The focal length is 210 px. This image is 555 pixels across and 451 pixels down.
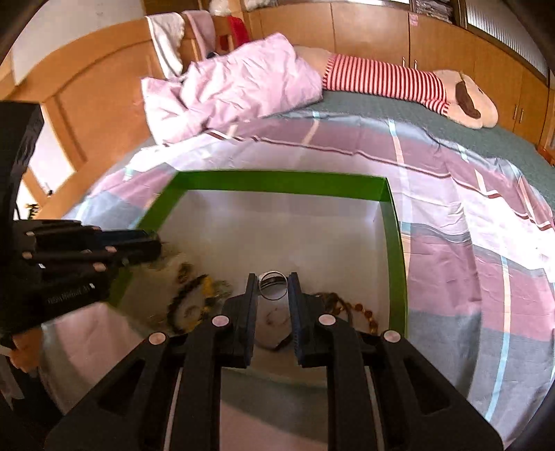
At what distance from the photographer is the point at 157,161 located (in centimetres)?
42.9

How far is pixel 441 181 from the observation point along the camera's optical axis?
0.300 metres

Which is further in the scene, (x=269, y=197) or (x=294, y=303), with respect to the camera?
(x=269, y=197)

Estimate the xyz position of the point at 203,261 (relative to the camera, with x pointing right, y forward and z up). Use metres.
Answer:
(-0.090, 0.259, -0.044)

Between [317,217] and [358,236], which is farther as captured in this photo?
[317,217]

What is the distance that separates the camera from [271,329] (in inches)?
7.60

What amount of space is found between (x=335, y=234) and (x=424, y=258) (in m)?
0.121

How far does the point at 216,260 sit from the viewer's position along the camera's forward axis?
0.258m

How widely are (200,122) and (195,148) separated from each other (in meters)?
0.093

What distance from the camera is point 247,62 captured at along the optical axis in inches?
20.30

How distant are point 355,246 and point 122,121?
688 mm

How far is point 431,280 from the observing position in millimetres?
193

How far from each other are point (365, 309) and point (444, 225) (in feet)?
0.595

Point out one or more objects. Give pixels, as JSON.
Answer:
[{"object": "silver ring", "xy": [273, 284]}, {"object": "bead bracelet", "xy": [187, 298]}]

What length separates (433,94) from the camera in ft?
1.784

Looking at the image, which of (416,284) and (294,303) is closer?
(294,303)

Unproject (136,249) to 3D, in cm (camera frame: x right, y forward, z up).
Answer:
(-10.1, 13.3, -1.7)

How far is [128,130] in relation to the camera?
0.500 metres
